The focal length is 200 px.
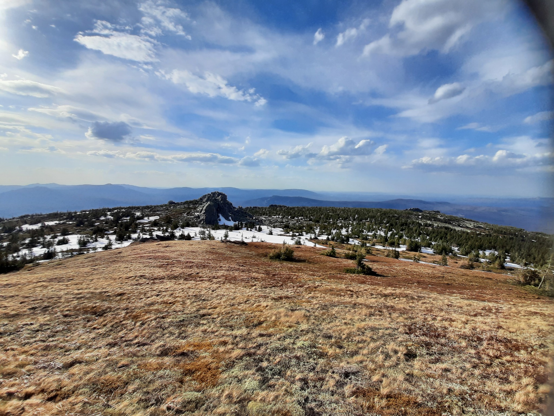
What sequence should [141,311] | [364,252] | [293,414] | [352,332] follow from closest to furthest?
[293,414]
[352,332]
[141,311]
[364,252]

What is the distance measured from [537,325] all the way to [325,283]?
11.3m

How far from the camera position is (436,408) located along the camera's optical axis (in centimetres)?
524

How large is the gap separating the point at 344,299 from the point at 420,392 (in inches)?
303

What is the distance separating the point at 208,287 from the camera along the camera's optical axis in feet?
48.8

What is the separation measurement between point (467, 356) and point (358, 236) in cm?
5592

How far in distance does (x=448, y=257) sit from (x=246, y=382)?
49.5 metres

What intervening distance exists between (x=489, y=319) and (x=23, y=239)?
7583 centimetres

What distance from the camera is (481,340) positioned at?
28.1 feet

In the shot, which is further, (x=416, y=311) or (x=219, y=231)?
(x=219, y=231)

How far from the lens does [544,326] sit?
31.7 ft

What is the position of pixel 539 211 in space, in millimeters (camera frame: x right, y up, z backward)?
(5056, -70, -3914)

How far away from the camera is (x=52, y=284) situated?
15.5 metres

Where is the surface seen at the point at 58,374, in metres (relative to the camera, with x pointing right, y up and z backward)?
(-6.72, -5.14, -6.27)

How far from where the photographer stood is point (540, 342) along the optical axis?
8.03 metres

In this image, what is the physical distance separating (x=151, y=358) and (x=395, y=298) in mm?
14260

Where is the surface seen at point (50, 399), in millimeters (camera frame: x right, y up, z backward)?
(-5867, -4936, -5262)

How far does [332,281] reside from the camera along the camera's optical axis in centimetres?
1827

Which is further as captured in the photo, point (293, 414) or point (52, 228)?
point (52, 228)

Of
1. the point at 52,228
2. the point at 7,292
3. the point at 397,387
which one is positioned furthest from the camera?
the point at 52,228

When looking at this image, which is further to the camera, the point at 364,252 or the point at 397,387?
the point at 364,252

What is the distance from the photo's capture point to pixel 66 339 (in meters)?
8.44

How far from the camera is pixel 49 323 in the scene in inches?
383
